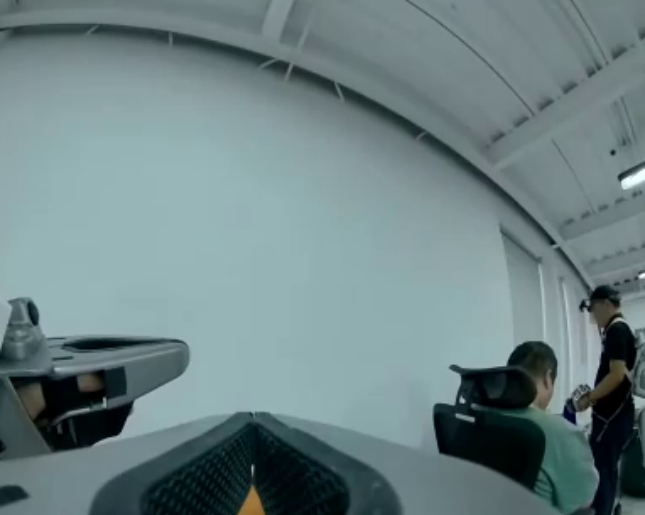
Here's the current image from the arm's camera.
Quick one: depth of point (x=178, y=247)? The estimated depth of point (x=178, y=247) from the camera is 0.826 m.
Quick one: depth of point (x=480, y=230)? The estimated depth of point (x=480, y=230) from the camera is 1.866 m.
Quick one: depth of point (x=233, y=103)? The estimated depth of point (x=233, y=103) from the camera is 1.156 m.
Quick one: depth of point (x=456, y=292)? The estimated depth of point (x=456, y=292) from the camera is 1.512 m.
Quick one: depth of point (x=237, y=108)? The estimated depth of point (x=237, y=108) from the camera is 1.155 m.
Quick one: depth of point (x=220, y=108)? The estimated depth of point (x=220, y=108) from the camera is 1.109 m.
